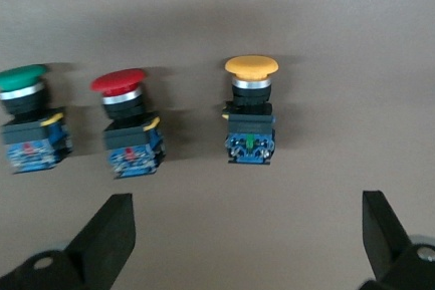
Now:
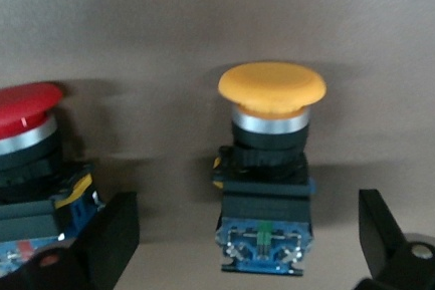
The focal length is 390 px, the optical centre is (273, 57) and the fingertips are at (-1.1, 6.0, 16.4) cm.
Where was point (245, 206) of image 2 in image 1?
[239, 127]
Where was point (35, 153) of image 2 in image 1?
[133, 103]
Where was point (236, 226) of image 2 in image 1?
[235, 137]
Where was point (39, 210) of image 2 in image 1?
[136, 131]
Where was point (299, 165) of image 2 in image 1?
[266, 105]
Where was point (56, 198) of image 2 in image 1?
[144, 125]
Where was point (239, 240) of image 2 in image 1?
[237, 145]
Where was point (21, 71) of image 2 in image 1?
[120, 63]
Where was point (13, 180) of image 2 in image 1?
[124, 115]
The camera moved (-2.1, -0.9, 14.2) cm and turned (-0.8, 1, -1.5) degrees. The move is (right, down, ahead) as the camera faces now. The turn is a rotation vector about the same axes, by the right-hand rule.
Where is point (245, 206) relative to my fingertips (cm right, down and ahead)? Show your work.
Match in image 1: (239, 127)
Lens distortion: small
Corrected for the turn = (239, 127) rotated by (0.8, -1, 1.5) degrees = (230, 121)
Disparity in y = 121 - 206 = -85 px
Pixels from centre = 121 - 57 = 64 px
Depth = (focal length × move down - pixels from centre × move ahead) / disparity = (390 × (-0.9) - 64 × 14.2) / (-85) = (-351 - 908.8) / (-85) = -1259.8 / (-85) = 14.8 cm
Right of the camera = (x - centre x) × depth / focal length = (245 - 273) × 14.8 / 390 = -1.1 cm
Down from the camera = (y - centre y) × depth / focal length = (206 - 57) × 14.8 / 390 = 5.7 cm
Offset = (right, down, depth) - fingertips = (-1.1, 5.7, 14.8) - (-1.1, 6.0, 16.4) = (0.0, -0.3, -1.6) cm
Would closing now pinch that exact spot? yes
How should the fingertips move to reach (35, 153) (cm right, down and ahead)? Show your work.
Match in image 1: (133, 103)
Lens distortion: small
Corrected for the turn = (133, 103) rotated by (0.8, -1, 1.5) degrees = (124, 94)
Disparity in x = 124 - 35 = 89 px
Pixels from centre = 124 - 273 = -149 px
Depth = (focal length × move right - pixels from centre × move ahead) / disparity = (390 × (-2.1) - (-149) × 14.2) / 89 = (-819 - (-2115.8)) / 89 = 1296.8 / 89 = 14.6 cm
Right of the camera = (x - centre x) × depth / focal length = (35 - 273) × 14.6 / 390 = -8.9 cm
Down from the camera = (y - centre y) × depth / focal length = (153 - 57) × 14.6 / 390 = 3.6 cm
Offset = (right, down, depth) - fingertips = (-8.9, 3.6, 14.6) - (-1.1, 6.0, 16.4) = (-7.8, -2.4, -1.8) cm
Would closing now pinch that exact spot? no
